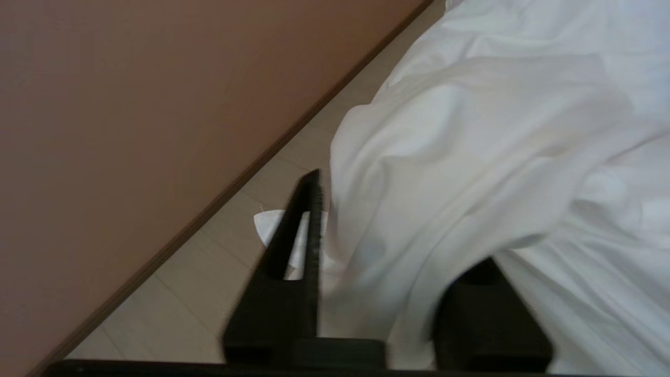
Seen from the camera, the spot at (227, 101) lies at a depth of 105 cm.
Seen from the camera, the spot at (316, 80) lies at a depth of 133 cm.
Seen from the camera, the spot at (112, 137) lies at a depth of 83 cm.
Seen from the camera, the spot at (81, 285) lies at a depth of 92 cm.
